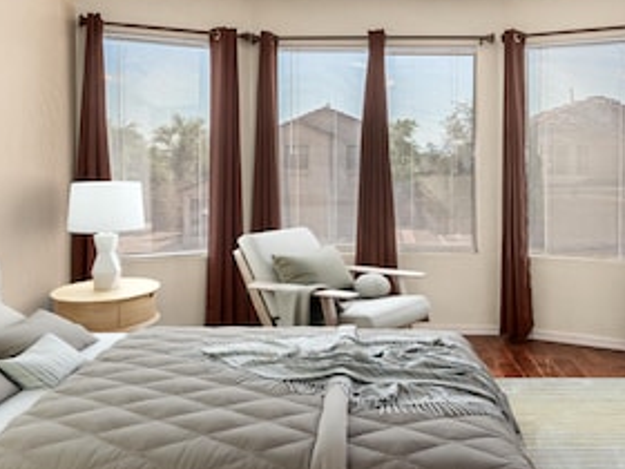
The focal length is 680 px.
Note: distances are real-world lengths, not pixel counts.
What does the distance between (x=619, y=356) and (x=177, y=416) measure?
3.52 metres

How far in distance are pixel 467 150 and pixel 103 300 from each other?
9.21 ft

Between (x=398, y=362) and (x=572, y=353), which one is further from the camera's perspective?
(x=572, y=353)

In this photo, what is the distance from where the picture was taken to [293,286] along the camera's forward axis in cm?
402

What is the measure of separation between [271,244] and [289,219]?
0.81 metres

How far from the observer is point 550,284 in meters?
5.02

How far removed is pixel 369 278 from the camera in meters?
4.36

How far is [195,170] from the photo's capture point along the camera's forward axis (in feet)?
16.6

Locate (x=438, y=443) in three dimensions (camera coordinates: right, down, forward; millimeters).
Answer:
(370, 591, 2014)

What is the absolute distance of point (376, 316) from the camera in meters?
3.94

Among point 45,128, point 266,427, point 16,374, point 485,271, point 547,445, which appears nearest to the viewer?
point 266,427

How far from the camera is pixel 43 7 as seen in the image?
4.26 m

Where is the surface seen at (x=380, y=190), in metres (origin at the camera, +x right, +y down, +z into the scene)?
(0.52, -0.33, 5.04)

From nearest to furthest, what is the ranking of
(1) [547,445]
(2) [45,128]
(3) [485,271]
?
(1) [547,445] < (2) [45,128] < (3) [485,271]

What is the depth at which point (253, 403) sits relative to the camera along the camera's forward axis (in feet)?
7.55

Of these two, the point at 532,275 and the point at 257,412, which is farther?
the point at 532,275

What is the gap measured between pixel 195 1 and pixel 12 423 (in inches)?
138

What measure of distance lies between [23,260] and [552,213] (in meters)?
3.55

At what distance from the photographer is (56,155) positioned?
452 centimetres

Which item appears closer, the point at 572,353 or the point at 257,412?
the point at 257,412

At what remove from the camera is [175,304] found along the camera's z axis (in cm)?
511

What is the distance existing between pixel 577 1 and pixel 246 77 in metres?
2.51

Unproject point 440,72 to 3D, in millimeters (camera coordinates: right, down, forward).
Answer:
(999, -1255, 5105)
